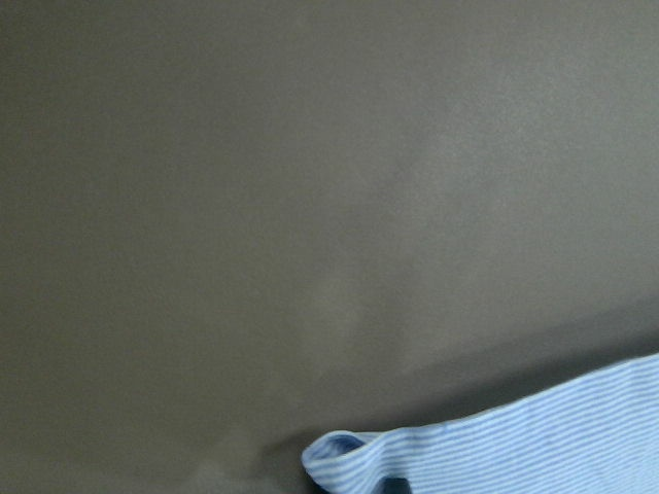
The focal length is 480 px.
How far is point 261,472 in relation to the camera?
0.494ft

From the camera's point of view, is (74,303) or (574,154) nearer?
(74,303)

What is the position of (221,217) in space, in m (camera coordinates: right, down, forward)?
(-0.031, -0.009, 0.136)

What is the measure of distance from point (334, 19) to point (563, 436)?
0.546 ft

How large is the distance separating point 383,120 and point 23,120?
9.7cm

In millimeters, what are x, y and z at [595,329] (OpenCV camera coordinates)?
(107, 32, 192)

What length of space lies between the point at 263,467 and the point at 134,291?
68 millimetres

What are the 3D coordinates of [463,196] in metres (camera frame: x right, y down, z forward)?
(0.045, -0.018, 0.160)

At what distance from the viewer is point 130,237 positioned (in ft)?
0.42

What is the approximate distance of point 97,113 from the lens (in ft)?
0.41

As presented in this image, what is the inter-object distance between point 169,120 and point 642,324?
20.0 cm

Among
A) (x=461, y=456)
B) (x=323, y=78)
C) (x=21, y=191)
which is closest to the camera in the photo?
(x=21, y=191)

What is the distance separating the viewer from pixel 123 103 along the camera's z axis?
12.5 centimetres

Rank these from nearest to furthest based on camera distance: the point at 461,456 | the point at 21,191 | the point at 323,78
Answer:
the point at 21,191 → the point at 323,78 → the point at 461,456

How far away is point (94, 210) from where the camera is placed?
126 millimetres

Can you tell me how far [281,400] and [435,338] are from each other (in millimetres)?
56

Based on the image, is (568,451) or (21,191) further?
(568,451)

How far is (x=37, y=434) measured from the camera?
0.13 meters

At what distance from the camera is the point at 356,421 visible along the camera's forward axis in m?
0.16

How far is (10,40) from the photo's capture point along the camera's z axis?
114 mm

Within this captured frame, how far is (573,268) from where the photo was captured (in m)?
0.18

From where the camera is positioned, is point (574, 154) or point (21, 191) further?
point (574, 154)

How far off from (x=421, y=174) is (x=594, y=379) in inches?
4.09
